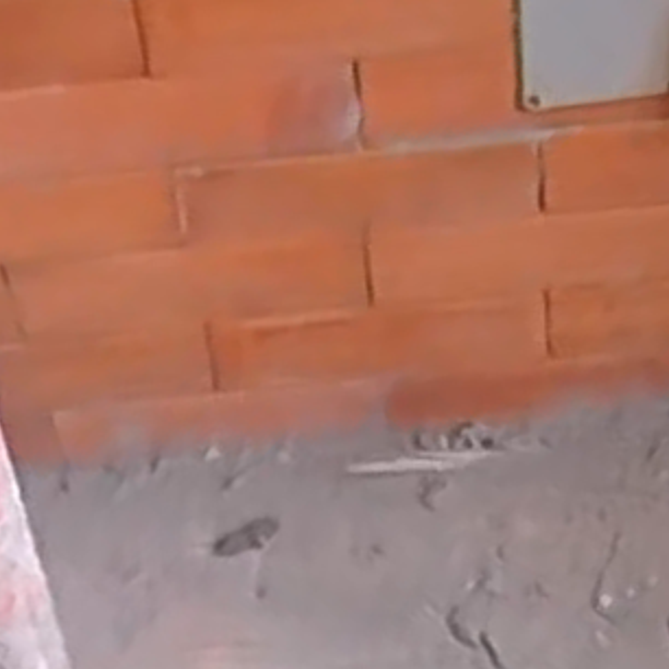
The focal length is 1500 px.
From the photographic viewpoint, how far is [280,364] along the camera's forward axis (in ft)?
3.395

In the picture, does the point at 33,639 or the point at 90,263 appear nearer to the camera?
the point at 33,639

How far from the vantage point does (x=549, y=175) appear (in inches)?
37.43

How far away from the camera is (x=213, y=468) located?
42.05 inches

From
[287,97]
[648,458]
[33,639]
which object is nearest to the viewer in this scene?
[33,639]

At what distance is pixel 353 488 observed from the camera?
3.406ft

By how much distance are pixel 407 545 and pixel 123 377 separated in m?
0.222

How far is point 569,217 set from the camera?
3.194 ft

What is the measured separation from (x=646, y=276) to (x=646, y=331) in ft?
0.161

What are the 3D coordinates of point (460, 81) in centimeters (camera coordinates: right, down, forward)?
(7.6, -15.3, 90.4)

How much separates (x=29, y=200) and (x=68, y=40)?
10.8 cm

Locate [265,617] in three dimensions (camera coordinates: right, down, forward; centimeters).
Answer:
(-4.4, 18.2, 97.2)

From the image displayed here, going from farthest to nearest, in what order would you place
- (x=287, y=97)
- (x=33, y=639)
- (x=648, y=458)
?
(x=648, y=458)
(x=287, y=97)
(x=33, y=639)

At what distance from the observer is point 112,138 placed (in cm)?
91.4

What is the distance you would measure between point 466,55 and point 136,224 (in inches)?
9.13

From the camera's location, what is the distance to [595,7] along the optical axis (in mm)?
874

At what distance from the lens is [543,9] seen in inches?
34.37

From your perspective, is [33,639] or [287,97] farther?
[287,97]

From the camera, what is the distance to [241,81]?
89.0cm

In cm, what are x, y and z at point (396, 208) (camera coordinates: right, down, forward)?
(4.0, -8.1, 96.1)

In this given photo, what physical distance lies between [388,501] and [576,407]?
0.158 m

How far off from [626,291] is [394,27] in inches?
10.30

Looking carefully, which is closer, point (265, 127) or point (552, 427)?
point (265, 127)
